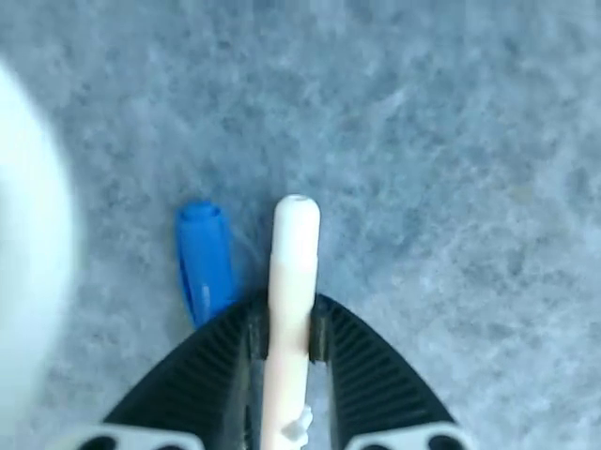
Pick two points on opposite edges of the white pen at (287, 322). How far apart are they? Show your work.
Physical size: about 1.1 cm
Edges: (269, 321), (309, 324)
Size in pixels = sqrt((309 - 269)^2 + (324 - 321)^2) = 40 px
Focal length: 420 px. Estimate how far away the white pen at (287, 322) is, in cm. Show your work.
Distance from the camera = focal length * physical size / size in pixels = 420 * 1.1 / 40 = 11.6 cm
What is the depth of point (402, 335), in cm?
12.5
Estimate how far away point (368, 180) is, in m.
0.106
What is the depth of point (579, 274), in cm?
11.4
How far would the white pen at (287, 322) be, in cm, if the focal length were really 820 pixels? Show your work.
Distance from the camera = focal length * physical size / size in pixels = 820 * 1.1 / 40 = 22.6 cm
